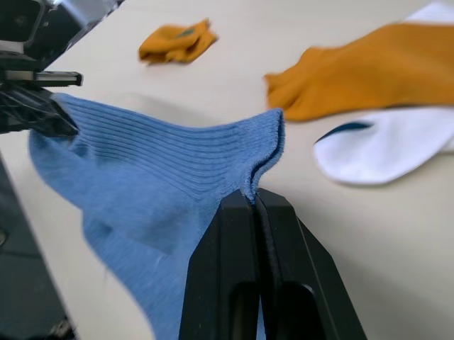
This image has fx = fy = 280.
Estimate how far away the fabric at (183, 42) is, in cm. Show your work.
Real size ≈ 12.0 cm
Edge pixels: (139, 48), (216, 38)
Apparent size = √((216 - 139)² + (48 - 38)²) = 78 px
Distance = focal length × real size / apparent size = 280 × 12.0 / 78 = 43.1 cm
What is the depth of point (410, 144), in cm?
19.4
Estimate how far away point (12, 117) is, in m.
0.20
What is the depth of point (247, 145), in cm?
11.6
